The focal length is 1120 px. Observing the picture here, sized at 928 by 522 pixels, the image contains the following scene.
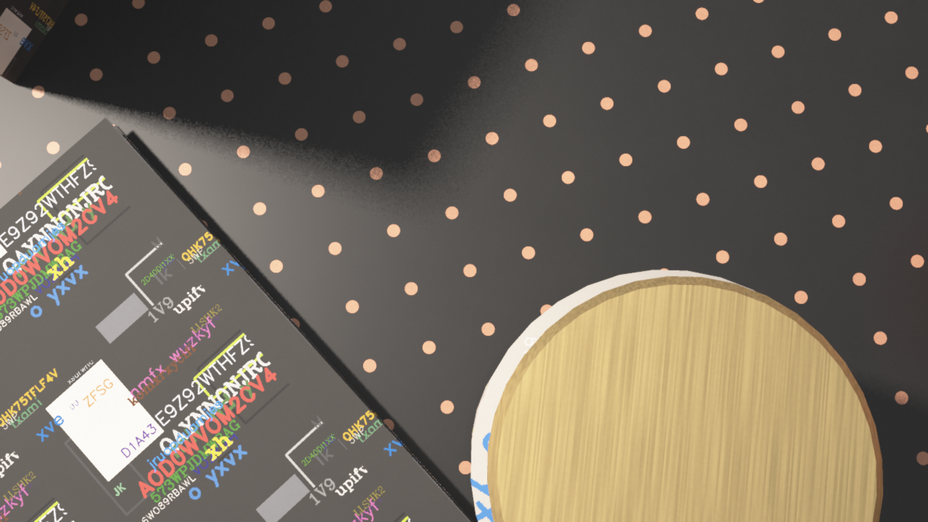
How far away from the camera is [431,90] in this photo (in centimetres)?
36.5

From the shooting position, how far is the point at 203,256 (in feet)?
1.14

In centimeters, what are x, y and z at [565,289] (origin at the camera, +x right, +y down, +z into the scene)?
(3.2, 0.9, 35.7)

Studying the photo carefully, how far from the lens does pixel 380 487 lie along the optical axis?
33.8 cm

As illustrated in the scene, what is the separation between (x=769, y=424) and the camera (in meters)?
0.23

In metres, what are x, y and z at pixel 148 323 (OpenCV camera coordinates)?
(-0.097, 0.019, 0.345)

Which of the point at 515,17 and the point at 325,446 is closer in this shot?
the point at 325,446

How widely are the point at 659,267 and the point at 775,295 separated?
3.8cm

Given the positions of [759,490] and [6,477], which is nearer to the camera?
[759,490]

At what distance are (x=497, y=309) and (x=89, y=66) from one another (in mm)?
156

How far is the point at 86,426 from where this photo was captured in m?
0.34

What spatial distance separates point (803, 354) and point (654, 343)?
3.1cm

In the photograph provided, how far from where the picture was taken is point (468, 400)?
1.156ft

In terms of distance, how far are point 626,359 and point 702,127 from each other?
0.15 meters

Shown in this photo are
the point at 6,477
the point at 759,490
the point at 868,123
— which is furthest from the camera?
the point at 868,123

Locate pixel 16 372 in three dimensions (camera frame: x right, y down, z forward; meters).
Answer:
(-0.137, 0.034, 0.344)

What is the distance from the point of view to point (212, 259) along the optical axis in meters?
0.35

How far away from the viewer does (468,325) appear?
35.5cm

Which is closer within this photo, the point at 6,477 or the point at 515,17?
the point at 6,477

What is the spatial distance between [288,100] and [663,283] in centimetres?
17.4

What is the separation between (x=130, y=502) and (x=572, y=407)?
16.9 centimetres

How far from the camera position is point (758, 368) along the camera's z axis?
23.1 cm

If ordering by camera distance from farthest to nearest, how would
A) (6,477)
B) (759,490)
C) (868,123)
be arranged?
(868,123) → (6,477) → (759,490)
